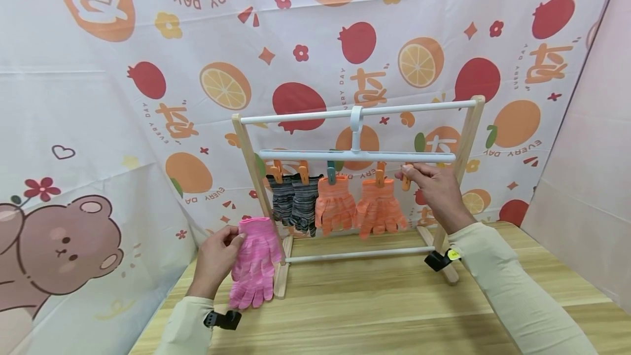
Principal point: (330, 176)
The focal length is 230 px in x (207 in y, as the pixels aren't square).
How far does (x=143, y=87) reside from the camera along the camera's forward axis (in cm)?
48.4

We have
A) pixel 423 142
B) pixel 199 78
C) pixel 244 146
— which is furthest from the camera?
pixel 423 142

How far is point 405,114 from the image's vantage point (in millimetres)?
542

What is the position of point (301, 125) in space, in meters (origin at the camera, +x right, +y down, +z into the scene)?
(-0.066, -0.129, 0.534)

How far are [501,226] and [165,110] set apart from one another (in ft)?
3.232

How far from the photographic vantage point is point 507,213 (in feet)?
2.430

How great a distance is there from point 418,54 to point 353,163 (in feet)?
0.972

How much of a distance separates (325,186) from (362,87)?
24.8 centimetres

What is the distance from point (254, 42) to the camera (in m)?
0.436

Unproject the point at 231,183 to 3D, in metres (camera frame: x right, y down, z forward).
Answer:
(-0.258, 0.020, 0.609)

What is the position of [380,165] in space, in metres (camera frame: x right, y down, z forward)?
(0.099, -0.025, 0.457)

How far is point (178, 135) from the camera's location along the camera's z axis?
537 millimetres

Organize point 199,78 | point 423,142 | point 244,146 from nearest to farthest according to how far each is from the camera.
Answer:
point 244,146
point 199,78
point 423,142

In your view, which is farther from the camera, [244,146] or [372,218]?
[372,218]

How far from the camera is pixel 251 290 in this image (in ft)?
1.859

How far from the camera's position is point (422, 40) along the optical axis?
0.466 m

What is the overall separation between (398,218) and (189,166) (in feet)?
1.721

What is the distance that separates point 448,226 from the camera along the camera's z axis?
14.47 inches

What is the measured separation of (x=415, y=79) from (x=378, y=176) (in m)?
0.257

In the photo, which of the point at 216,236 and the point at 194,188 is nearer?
the point at 216,236

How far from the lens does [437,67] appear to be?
0.497 m

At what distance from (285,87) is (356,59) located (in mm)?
157

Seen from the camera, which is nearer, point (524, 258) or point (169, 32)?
point (169, 32)
